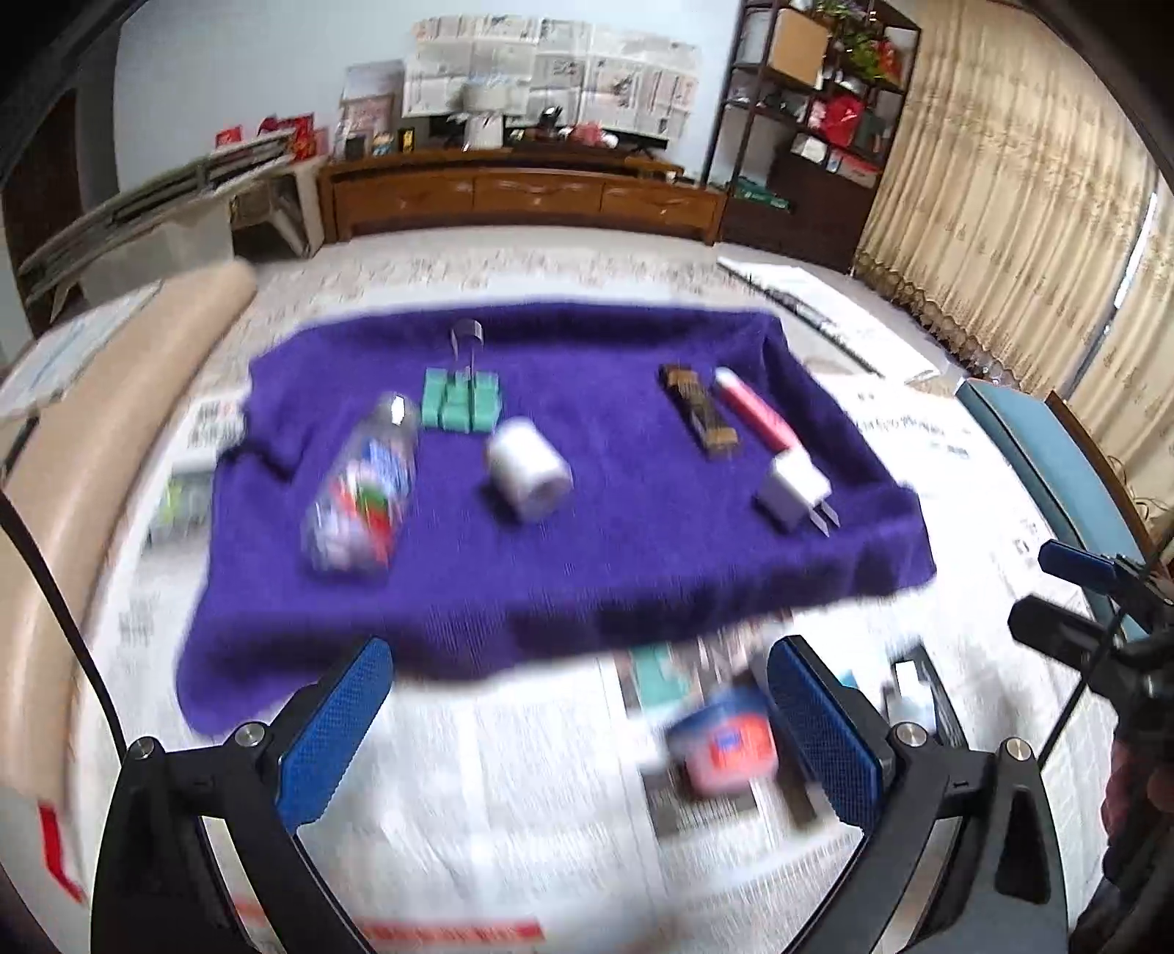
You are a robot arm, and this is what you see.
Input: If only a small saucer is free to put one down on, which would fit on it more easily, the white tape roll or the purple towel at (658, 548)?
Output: The white tape roll.
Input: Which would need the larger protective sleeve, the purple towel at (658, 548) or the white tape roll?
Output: The purple towel.
